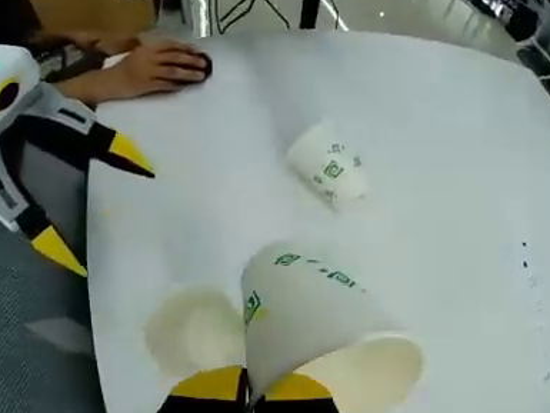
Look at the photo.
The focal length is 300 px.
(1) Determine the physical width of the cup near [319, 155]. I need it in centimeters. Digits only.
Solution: 5.5
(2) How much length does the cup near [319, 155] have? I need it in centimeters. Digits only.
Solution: 8.8
